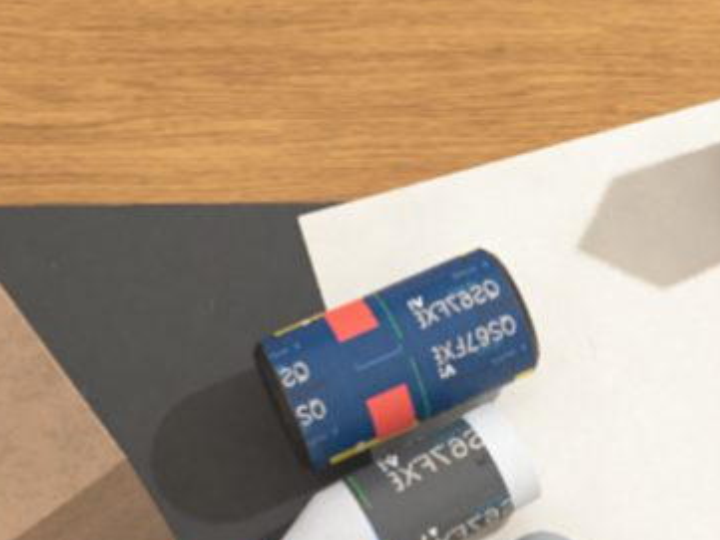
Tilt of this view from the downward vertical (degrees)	21
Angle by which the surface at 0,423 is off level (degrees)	0
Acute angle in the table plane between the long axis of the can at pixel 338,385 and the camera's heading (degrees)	66
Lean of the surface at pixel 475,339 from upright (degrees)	62
